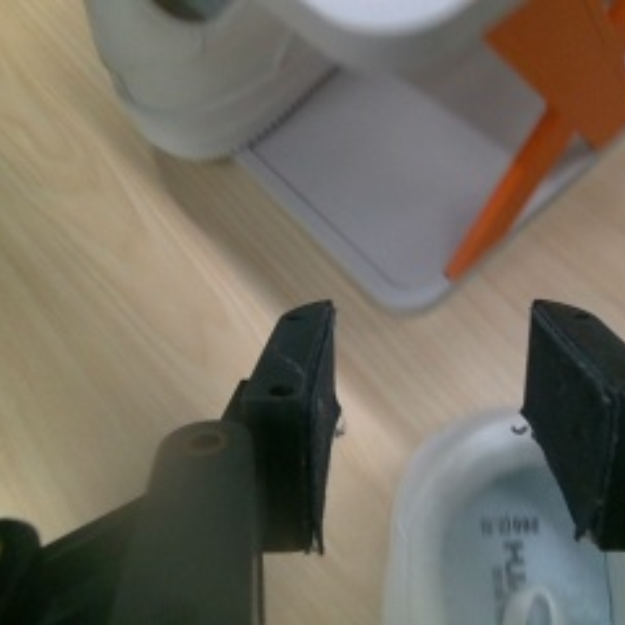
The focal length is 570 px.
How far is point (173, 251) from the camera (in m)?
0.304
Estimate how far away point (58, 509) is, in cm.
25.9
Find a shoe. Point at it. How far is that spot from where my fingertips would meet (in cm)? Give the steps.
Where the fingertips would meet: pixel (426, 355), depth ~ 11.2 cm
Shoe: pixel (212, 69), depth ~ 26.3 cm
Ahead = object depth - fingertip depth = 26.3 - 11.2 = 15.1 cm
Right of the fingertips ~ -8.7 cm
Down from the fingertips ~ -12.3 cm
Total distance = sqrt(ahead**2 + right**2 + down**2) = sqrt(15.1**2 + (-8.7)**2 + (-12.3)**2) = 21.3 cm
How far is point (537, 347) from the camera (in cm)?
9.6
